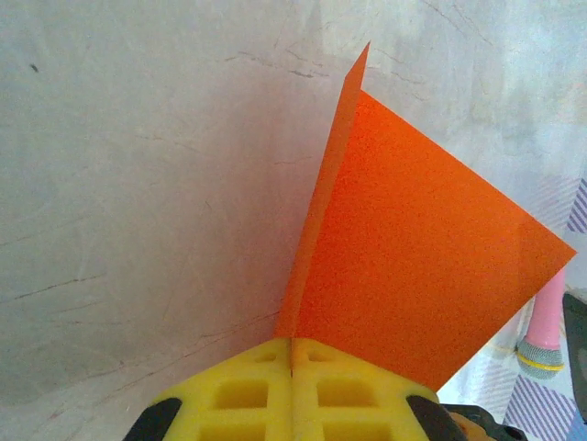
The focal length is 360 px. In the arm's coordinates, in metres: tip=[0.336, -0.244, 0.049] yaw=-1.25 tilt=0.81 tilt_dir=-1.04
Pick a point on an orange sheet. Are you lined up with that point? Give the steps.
Orange sheet: pixel (413, 249)
Going straight down, the gripper lands at: (225, 316)
Offset right in the image: about 0.077 m
Offset up in the image: about 0.006 m
Image right, in the arm's axes = (cos(yaw), sin(yaw)) = (cos(-1.25), sin(-1.25)) = (0.315, -0.949)
Image up, in the arm's axes = (-sin(yaw), cos(yaw)) = (0.949, 0.315)
Move = offset right * image right + offset up * image up = 0.077 * (0.315, -0.949) + 0.006 * (0.949, 0.315) = (0.030, -0.071) m
New position = tip + move = (0.336, -0.244) + (0.030, -0.071) = (0.366, -0.315) m
Distance to move = sqrt(0.030^2 + (-0.071)^2) = 0.077 m
Lined up (within 0.02 m)? 0.077 >= 0.02, so no
